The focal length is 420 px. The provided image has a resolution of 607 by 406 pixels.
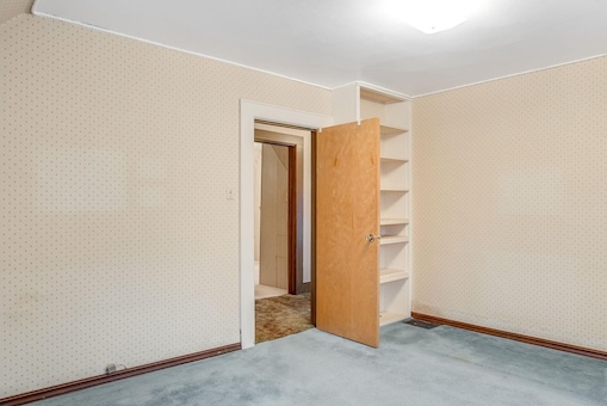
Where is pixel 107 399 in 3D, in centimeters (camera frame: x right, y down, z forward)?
(-119, 121, 262)

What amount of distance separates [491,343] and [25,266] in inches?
139

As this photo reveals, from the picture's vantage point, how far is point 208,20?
272cm

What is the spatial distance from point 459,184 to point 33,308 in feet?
11.9

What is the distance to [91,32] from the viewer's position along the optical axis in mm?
2895

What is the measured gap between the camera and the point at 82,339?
9.21 feet

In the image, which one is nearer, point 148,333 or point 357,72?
point 148,333

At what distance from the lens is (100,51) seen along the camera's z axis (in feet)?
9.60

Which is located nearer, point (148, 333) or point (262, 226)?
point (148, 333)

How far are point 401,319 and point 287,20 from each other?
3.12 m

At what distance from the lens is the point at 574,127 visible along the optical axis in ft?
10.9

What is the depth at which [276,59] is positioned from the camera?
340cm

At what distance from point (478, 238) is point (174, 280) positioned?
277 centimetres

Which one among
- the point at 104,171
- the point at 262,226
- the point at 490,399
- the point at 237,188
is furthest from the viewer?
the point at 262,226

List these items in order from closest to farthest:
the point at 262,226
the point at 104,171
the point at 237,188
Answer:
the point at 104,171 < the point at 237,188 < the point at 262,226

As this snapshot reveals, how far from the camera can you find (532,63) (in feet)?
11.1

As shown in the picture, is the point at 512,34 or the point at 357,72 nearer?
the point at 512,34

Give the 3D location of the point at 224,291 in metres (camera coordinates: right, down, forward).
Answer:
(-0.64, 0.74, 3.48)

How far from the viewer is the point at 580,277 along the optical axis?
325 centimetres

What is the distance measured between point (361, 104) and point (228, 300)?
2426 mm

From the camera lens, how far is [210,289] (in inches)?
134

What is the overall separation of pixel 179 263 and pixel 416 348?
6.73 feet

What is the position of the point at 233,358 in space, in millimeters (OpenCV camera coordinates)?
(-548, 1227, 3302)
